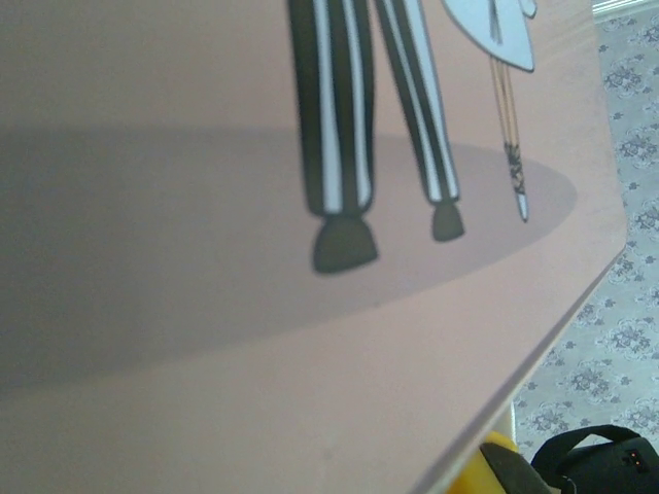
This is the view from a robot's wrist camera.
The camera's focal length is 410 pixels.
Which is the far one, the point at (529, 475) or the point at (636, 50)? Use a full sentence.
Comparing how far the point at (529, 475) and the point at (636, 50) are from the camera, the farther is the point at (636, 50).

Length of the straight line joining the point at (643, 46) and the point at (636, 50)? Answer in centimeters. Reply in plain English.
Straight-line distance, the point at (643, 46) to the point at (636, 50): 1.0 centimeters.

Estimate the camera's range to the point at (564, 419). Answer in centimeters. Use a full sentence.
The point at (564, 419) is at a depth of 61.3 centimeters.

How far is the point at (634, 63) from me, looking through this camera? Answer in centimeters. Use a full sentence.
The point at (634, 63) sits 62.9 centimeters from the camera.

